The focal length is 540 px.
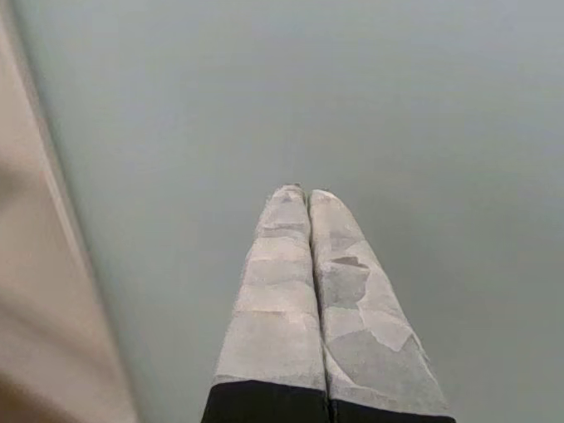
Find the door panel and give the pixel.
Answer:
[468, 99]

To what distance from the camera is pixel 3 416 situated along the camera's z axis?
877 mm

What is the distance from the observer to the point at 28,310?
0.917m

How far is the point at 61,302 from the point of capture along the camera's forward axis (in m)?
0.932

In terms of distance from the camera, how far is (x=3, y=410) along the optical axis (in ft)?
2.895

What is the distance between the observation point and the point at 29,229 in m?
1.005

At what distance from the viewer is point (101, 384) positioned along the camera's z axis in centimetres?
86.9

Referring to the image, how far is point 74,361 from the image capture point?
0.885 m
